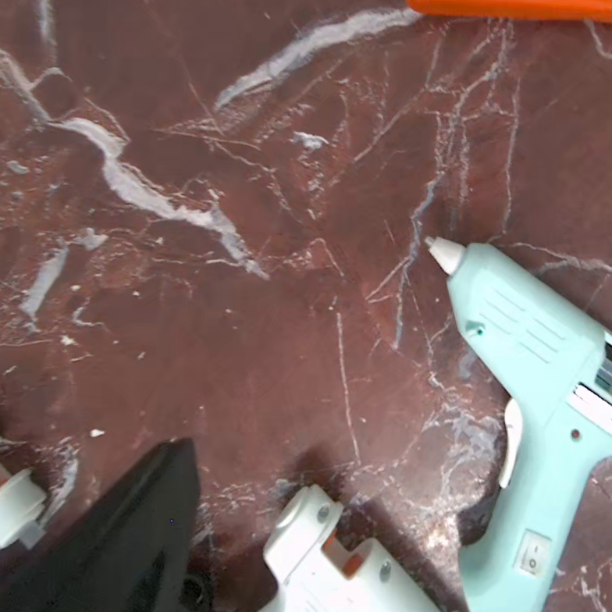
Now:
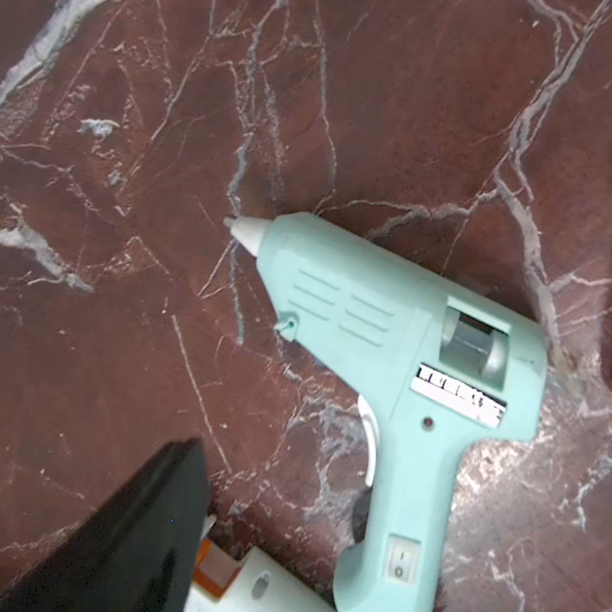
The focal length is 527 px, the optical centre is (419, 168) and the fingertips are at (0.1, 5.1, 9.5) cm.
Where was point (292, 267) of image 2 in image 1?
[487, 285]
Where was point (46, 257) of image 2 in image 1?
[231, 242]
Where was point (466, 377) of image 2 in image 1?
out of view
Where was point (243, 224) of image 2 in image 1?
[441, 243]
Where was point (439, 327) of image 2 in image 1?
[599, 355]
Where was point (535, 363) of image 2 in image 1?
out of view
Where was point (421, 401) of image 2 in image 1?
[573, 414]
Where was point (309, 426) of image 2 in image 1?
[441, 431]
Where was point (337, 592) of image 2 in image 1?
[460, 583]
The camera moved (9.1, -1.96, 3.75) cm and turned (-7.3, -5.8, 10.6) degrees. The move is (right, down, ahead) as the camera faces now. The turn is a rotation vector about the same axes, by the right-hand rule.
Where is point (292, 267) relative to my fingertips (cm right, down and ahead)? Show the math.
In image 1: (487, 285)
Lens distortion: small
Corrected for the turn = (487, 285) rotated by (7.3, 5.8, -10.6) degrees = (555, 199)
Disparity in x = 555 − 292 = 263 px
Pixels from centre = 555 − 419 = 136 px
Depth = (focal length × move right − pixels from centre × move ahead) ÷ disparity = (527 × 9.1 − 136 × 3.75) ÷ 263 = (4795.7 − 510) ÷ 263 = 4285.7 ÷ 263 = 16.3 cm
Right of the camera ≈ -3.9 cm
Down from the camera ≈ 2.8 cm
From the fingertips = (right, down, depth) − fingertips = (-3.9, 2.8, 16.3) − (0.1, 5.1, 9.5) = (-4.0, -2.3, 6.8) cm
Would the fingertips close on that exact spot? no
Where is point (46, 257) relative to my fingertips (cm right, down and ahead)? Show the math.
In image 1: (231, 242)
Lens distortion: small
Corrected for the turn = (231, 242) rotated by (7.3, 5.8, -10.6) degrees = (301, 201)
Disparity in x = 301 − 46 = 255 px
Pixels from centre = 301 − 419 = -118 px
Depth = (focal length × move right − pixels from centre × move ahead) ÷ disparity = (527 × 9.1 − (-118) × 3.75) ÷ 255 = (4795.7 − (-442.5)) ÷ 255 = 5238.2 ÷ 255 = 20.5 cm
Right of the camera ≈ -14.5 cm
Down from the camera ≈ 3.2 cm
From the fingertips = (right, down, depth) − fingertips = (-14.5, 3.2, 20.5) − (0.1, 5.1, 9.5) = (-14.6, -1.9, 11.0) cm
Would the fingertips close on that exact spot? no
